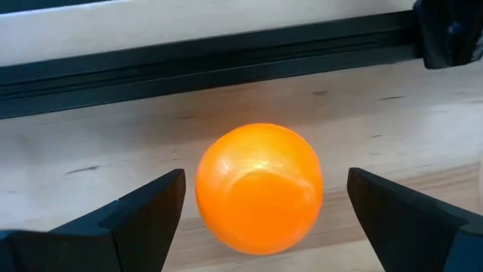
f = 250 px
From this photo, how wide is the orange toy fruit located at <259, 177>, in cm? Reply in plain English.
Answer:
A gripper closing on the orange toy fruit located at <259, 177> needs an opening of about 4.5 cm.
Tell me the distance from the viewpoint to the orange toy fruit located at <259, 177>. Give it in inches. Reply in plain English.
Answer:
From the viewpoint of this photo, the orange toy fruit located at <259, 177> is 3.2 in away.
